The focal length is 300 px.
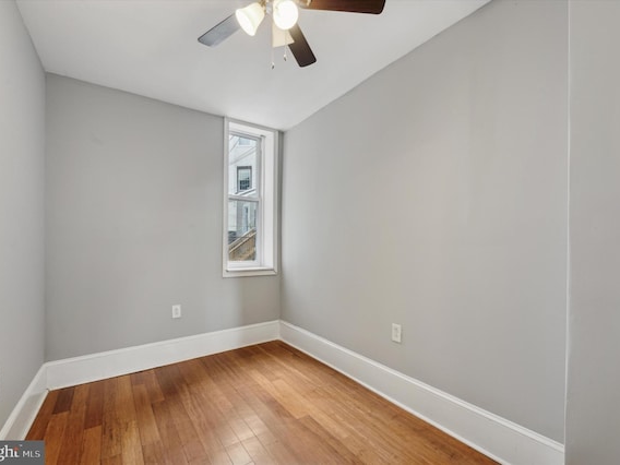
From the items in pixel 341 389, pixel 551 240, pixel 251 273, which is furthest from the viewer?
pixel 251 273

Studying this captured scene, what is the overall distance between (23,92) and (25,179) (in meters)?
0.52

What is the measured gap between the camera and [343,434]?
1.75 meters

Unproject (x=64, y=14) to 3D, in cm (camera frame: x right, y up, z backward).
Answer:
(-142, 126, -179)

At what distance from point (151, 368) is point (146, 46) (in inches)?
101

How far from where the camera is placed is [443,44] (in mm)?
1824

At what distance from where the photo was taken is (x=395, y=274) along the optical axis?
84.0 inches

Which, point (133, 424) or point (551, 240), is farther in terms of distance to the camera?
point (133, 424)

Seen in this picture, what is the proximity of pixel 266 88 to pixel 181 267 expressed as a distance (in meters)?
1.82

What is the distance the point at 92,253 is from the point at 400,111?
2.66 m

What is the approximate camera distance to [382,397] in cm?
215

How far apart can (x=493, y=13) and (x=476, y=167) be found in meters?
0.81

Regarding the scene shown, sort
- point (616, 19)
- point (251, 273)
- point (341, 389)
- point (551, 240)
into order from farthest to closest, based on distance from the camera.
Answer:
point (251, 273), point (341, 389), point (551, 240), point (616, 19)

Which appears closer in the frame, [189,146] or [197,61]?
[197,61]

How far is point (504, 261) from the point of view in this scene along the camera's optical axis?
1.53 meters

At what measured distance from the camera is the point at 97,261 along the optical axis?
8.37ft

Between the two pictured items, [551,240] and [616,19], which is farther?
[551,240]

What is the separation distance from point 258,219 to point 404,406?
2424mm

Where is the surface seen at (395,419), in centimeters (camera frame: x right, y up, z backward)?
(54, -118, -189)

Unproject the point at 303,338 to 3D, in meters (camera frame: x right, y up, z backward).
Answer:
(-0.06, -1.08, -3.07)

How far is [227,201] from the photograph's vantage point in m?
3.19

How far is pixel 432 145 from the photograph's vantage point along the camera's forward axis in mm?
1887

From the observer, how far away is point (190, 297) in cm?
296
